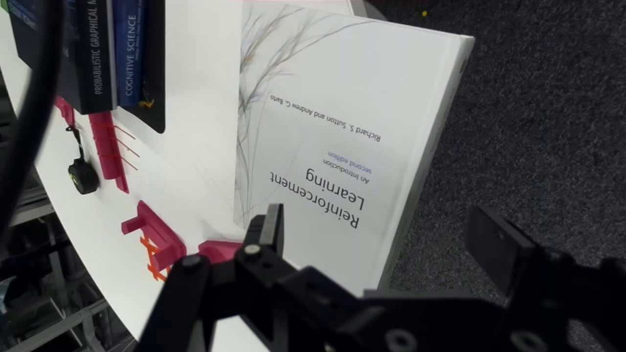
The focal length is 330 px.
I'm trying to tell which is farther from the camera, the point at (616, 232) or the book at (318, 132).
The point at (616, 232)
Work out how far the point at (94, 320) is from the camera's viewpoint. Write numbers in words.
Three hundred seventeen centimetres
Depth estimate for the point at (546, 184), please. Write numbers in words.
Eighty-eight centimetres
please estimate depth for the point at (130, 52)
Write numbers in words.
Forty-five centimetres
